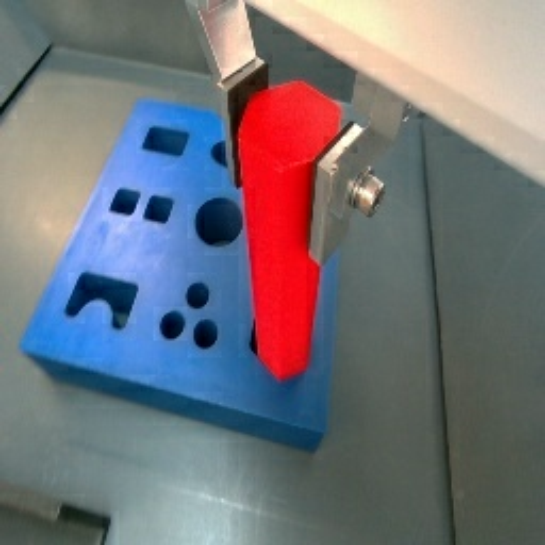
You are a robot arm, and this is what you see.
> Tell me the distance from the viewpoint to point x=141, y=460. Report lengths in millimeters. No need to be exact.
around 259 mm
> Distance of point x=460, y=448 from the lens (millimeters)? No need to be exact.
around 258 mm
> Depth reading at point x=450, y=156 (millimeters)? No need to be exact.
around 386 mm
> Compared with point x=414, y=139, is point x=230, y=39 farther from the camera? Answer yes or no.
no
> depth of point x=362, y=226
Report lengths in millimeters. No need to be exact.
around 366 mm
